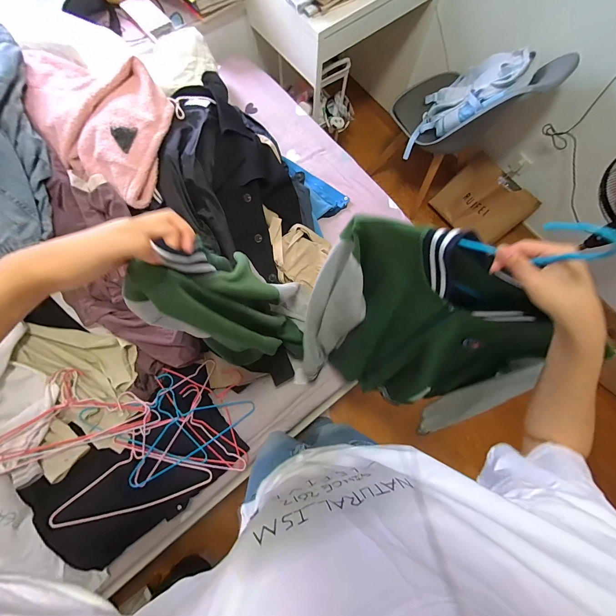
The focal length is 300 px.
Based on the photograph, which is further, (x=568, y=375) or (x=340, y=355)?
(x=340, y=355)

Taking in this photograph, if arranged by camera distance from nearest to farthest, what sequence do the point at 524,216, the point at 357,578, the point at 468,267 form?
the point at 357,578
the point at 468,267
the point at 524,216

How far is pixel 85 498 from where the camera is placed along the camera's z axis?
86.4 centimetres

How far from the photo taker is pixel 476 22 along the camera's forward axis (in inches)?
55.14

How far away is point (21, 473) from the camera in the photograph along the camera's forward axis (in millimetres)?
840

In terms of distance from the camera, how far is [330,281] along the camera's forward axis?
573 mm

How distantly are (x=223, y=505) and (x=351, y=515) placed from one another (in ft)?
3.258

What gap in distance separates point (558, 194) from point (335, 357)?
129.2 centimetres

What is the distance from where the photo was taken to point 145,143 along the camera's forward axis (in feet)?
2.788

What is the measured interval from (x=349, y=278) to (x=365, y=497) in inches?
13.35

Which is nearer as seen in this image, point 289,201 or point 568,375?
point 568,375

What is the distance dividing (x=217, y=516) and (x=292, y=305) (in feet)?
2.567

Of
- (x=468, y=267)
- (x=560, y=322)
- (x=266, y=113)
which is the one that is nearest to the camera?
(x=560, y=322)

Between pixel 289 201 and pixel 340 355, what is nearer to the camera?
pixel 340 355

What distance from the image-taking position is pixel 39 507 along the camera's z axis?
0.835m

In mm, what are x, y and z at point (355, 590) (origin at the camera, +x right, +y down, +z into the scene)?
(31, 183, 195)

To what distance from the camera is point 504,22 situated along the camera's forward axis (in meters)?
1.346

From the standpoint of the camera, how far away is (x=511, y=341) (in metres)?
0.547

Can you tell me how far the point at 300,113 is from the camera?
4.387 ft

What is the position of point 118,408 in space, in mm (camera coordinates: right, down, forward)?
(-602, 319, 951)

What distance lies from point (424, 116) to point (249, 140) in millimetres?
868

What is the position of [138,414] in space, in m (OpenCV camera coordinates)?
(-0.539, 0.339, 0.957)

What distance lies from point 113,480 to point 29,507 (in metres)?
0.229
